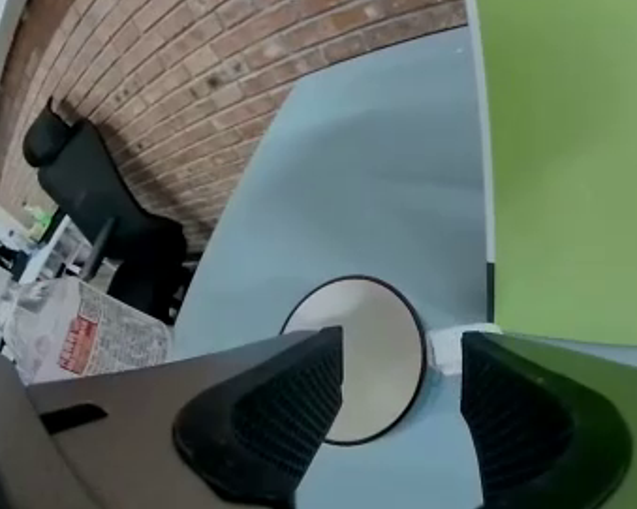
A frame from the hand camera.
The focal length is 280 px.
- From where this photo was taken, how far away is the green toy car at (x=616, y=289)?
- not found
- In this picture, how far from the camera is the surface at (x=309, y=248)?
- 313 mm
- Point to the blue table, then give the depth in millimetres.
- (x=357, y=179), 327 mm
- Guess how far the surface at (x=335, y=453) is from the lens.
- 200 mm
